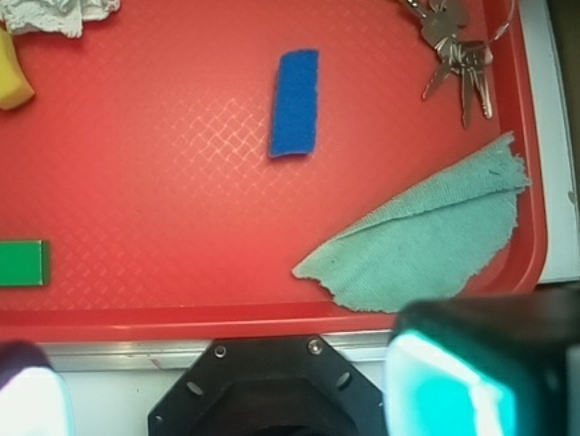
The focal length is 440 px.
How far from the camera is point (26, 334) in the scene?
275 millimetres

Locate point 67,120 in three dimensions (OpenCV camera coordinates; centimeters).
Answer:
(-16.1, -7.1, 30.1)

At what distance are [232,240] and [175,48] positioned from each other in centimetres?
14.7

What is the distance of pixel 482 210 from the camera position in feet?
1.085

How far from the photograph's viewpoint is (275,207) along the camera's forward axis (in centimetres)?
31.8

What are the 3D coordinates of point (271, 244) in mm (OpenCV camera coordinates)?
(-13, 19, 316)

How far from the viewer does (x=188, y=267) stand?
307 millimetres

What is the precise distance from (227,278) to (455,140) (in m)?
0.196

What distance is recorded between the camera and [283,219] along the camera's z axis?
1.044 ft

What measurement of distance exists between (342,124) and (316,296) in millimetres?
126

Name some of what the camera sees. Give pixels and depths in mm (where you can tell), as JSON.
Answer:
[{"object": "blue sponge", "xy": [295, 103], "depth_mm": 316}, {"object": "red tray", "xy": [159, 179], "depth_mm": 307}, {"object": "teal cloth", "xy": [420, 234]}, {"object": "green sponge block", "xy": [0, 264], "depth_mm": 281}]

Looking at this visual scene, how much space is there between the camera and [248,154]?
1.042 feet

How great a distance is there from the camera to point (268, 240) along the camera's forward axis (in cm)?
31.6

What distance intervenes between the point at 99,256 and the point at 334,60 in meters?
0.224

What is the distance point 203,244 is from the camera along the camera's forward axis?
0.309m
